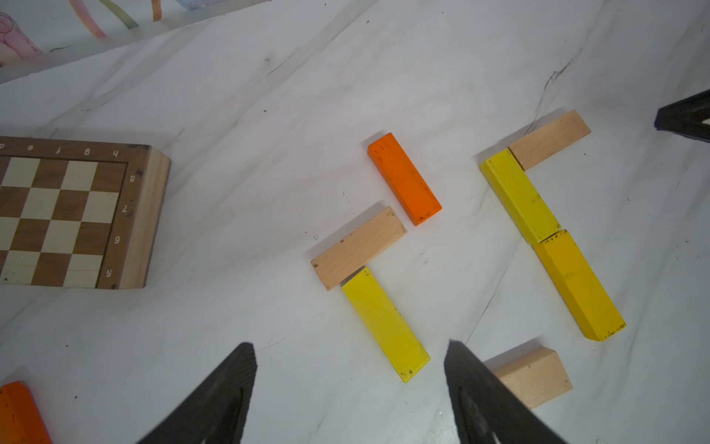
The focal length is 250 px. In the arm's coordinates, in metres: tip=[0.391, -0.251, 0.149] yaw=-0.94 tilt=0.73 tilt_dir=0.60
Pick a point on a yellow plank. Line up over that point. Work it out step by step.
Yellow plank: at (384, 323)
Where the gripper would land: (347, 317)
Offset right in the image ~ 0.031 m
Offset up in the image ~ -0.004 m
Image right, in the arm's axes = (cos(yaw), sin(yaw)) = (cos(-0.94), sin(-0.94)) = (0.590, -0.808)
Image up, in the arm's axes = (-sin(yaw), cos(yaw)) = (0.808, 0.590)
Move = offset right * image right + offset up * image up = 0.031 * (0.590, -0.808) + (-0.004) * (0.808, 0.590) = (0.015, -0.027) m
Goal = tip + move = (0.391, -0.251) + (0.015, -0.027) = (0.406, -0.278) m
Distance to move = sqrt(0.015**2 + (-0.027)**2) = 0.031 m
Lined up already (within 0.02 m)? 0.031 >= 0.02, so no
